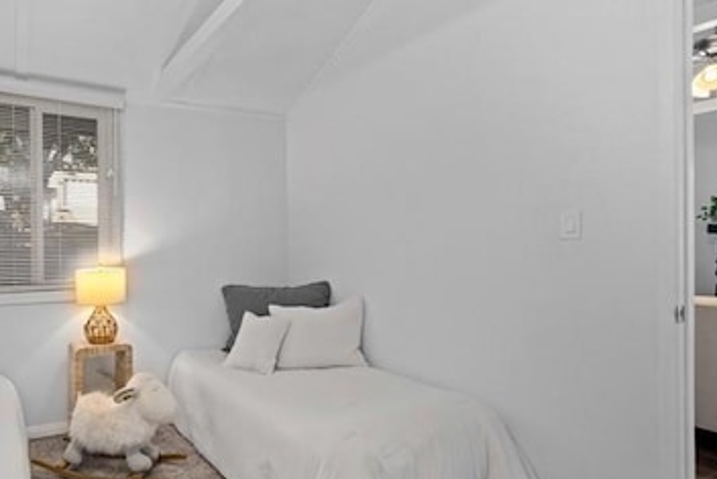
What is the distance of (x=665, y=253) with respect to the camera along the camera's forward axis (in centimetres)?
206

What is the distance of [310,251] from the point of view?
148 inches

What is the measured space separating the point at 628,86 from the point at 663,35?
18 cm

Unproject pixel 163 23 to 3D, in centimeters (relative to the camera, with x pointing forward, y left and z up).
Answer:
(294, 116, 126)

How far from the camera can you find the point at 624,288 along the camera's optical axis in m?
2.17

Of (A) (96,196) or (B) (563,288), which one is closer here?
(B) (563,288)

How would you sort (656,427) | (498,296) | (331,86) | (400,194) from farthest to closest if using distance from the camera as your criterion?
(331,86) > (400,194) > (498,296) > (656,427)

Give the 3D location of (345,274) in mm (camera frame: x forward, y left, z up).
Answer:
(3441, 124, -236)

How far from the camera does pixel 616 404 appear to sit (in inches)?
85.7

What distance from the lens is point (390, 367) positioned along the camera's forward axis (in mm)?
3045

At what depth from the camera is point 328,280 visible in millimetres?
3589

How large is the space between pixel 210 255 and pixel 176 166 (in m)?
0.68

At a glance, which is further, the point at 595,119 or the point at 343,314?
the point at 343,314

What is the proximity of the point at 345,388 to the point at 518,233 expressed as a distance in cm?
105

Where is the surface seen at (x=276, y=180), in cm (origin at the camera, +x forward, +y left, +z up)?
(398, 67, 45)

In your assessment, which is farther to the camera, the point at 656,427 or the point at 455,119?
the point at 455,119

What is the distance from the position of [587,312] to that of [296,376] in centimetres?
135

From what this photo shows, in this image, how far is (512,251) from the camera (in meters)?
2.51

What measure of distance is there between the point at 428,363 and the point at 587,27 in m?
1.64

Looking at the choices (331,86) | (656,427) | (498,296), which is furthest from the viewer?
(331,86)

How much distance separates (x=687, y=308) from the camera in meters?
2.08

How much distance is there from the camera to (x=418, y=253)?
293cm

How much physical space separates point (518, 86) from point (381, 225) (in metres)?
1.03
